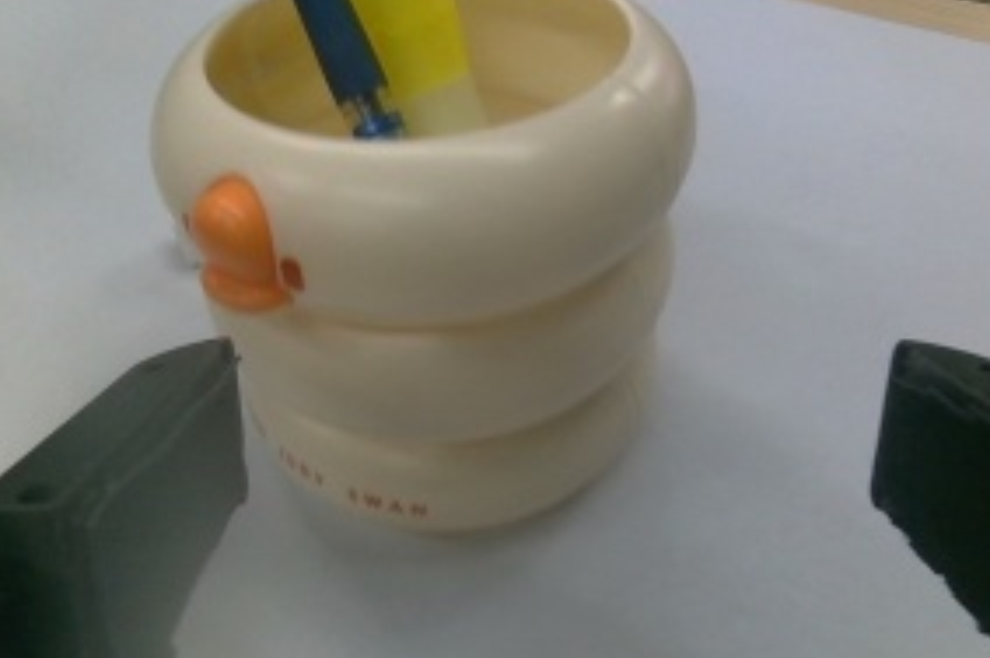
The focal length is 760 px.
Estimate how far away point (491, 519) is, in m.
0.16
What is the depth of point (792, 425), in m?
0.19
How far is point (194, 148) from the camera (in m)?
0.12
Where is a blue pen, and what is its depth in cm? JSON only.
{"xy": [327, 19], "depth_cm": 14.9}
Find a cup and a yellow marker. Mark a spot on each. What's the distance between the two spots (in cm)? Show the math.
Cup: pixel (435, 271), depth ≈ 11.4 cm
Yellow marker: pixel (411, 5), depth ≈ 15.5 cm
Offset across the image ≈ 5.8 cm
Depth offset = 15.5 − 11.4 = 4.1 cm
Distance = √(offset across the image² + depth offset²) = √(5.8² + 4.1²) = 7.1 cm
